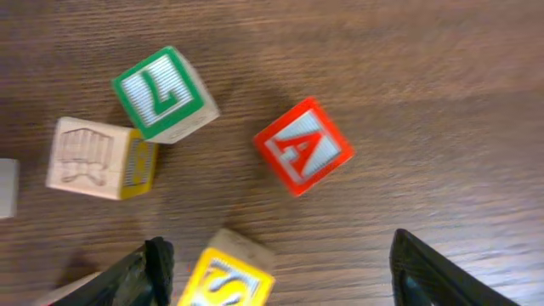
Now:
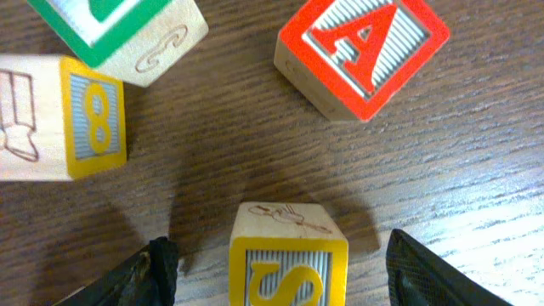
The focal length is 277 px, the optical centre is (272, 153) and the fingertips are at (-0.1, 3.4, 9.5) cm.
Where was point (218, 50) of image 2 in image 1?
[223, 128]
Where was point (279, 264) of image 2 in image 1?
[227, 274]
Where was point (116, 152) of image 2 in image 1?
[145, 183]
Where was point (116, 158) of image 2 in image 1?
[144, 187]
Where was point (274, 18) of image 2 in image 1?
[263, 114]
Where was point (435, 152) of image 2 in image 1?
[361, 220]
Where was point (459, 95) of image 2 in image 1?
[382, 184]
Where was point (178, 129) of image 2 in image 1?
[187, 174]
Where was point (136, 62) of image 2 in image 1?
[170, 134]
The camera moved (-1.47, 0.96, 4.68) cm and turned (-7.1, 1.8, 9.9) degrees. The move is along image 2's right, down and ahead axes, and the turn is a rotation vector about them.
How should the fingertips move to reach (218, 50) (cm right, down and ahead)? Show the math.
Match in image 1: (223, 128)
Lens distortion: small
Corrected for the turn = (223, 128) rotated by (7.1, -1.8, -9.9) degrees = (206, 103)
Parallax in y = 103 - 50 = 53 px
Pixels from centre = 103 - 153 = -50 px
Depth = (focal length * move down - pixels from centre * move ahead) / parallax = (277 * 0.96 - (-50) * 4.68) / 53 = (265.92 - (-234)) / 53 = 499.92 / 53 = 9.4 cm
Right of the camera = (x - centre x) * depth / focal length = (218 - 272) * 9.4 / 277 = -1.8 cm
Down from the camera = (y - centre y) * depth / focal length = (50 - 153) * 9.4 / 277 = -3.5 cm
Offset = (right, down, depth) - fingertips = (-1.8, -3.5, 9.4) - (-0.1, 3.4, 9.5) = (-1.7, -6.9, -0.1) cm
Would closing now pinch that exact spot? no
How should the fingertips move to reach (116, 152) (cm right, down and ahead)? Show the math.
Match in image 1: (145, 183)
Lens distortion: small
Corrected for the turn = (145, 183) rotated by (7.1, -1.8, -9.9) degrees = (140, 171)
Parallax in x = 140 - 116 = 24 px
Pixels from centre = 140 - 272 = -132 px
Depth = (focal length * move right - pixels from centre * move ahead) / parallax = (277 * (-1.47) - (-132) * 4.68) / 24 = (-407.19 - (-617.76)) / 24 = 210.57 / 24 = 8.8 cm
Right of the camera = (x - centre x) * depth / focal length = (116 - 272) * 8.8 / 277 = -5.0 cm
Down from the camera = (y - centre y) * depth / focal length = (152 - 153) * 8.8 / 277 = 0.0 cm
Offset = (right, down, depth) - fingertips = (-5.0, 0.0, 8.8) - (-0.1, 3.4, 9.5) = (-4.9, -3.4, -0.7) cm
Would closing now pinch that exact spot? no
